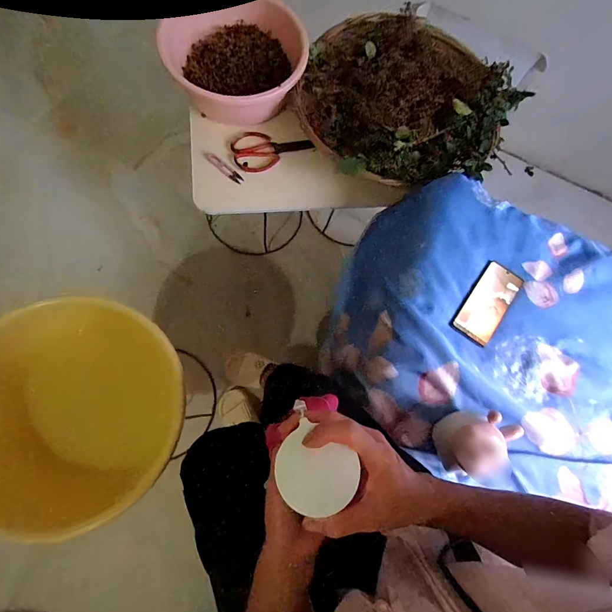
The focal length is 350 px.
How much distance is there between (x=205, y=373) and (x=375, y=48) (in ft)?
3.259

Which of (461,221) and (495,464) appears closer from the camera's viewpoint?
(495,464)

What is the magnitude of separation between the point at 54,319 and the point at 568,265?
1.046 metres

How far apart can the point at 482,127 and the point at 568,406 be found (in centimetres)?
60.7

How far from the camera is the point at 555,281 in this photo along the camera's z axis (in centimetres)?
66.4

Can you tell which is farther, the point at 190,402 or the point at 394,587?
the point at 190,402

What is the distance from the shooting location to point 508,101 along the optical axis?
0.790m

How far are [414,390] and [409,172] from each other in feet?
1.499

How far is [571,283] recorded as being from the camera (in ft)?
2.172

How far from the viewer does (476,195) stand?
2.279 ft

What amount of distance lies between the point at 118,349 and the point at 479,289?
797 millimetres

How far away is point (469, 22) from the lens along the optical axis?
103.0 centimetres

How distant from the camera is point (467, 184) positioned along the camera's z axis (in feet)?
2.298

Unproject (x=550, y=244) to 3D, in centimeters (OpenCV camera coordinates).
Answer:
(48.3, -12.2, 68.5)

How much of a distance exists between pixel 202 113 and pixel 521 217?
757 mm

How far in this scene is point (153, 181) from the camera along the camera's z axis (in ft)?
4.373

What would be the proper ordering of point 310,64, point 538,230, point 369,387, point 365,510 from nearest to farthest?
point 365,510 → point 369,387 → point 538,230 → point 310,64

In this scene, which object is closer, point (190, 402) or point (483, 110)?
point (483, 110)

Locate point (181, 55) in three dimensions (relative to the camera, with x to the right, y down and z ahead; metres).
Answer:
(-0.288, -0.581, 0.813)

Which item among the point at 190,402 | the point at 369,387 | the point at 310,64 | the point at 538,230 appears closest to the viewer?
the point at 369,387

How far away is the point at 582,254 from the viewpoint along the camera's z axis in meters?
0.676

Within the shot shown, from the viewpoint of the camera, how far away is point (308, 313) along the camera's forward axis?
1228 millimetres

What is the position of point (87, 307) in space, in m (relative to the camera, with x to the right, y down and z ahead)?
(-0.483, 0.004, 0.772)
